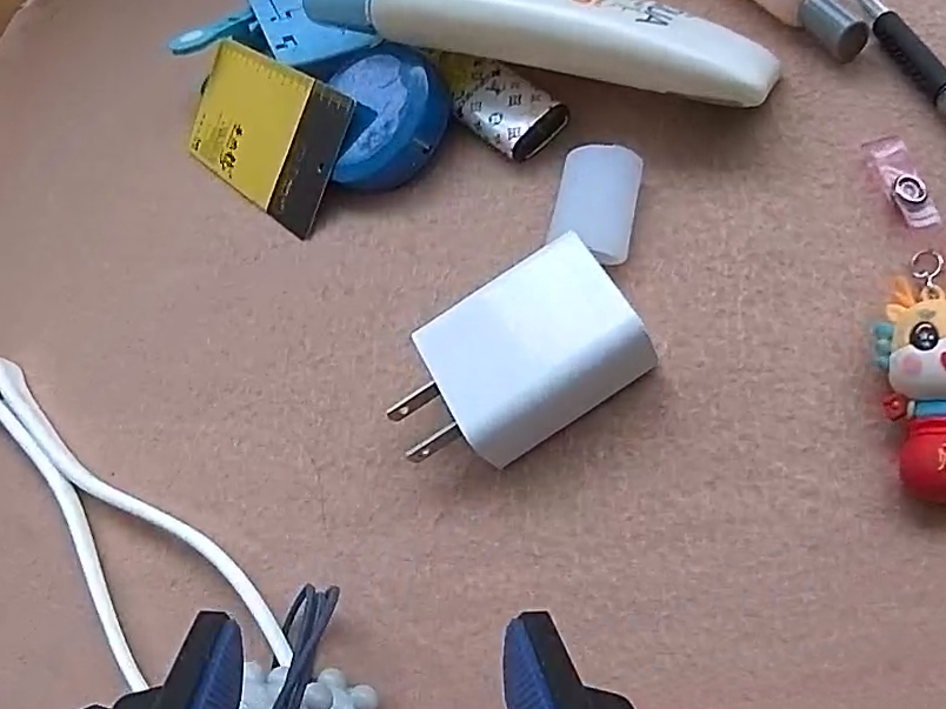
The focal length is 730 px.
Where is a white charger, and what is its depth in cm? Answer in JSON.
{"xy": [539, 346], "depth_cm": 15.3}
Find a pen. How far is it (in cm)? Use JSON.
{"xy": [905, 48], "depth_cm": 13.4}
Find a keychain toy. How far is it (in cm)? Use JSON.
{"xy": [938, 346], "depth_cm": 11.3}
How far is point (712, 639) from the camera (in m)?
0.140
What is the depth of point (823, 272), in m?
0.146
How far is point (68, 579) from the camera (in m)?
0.243
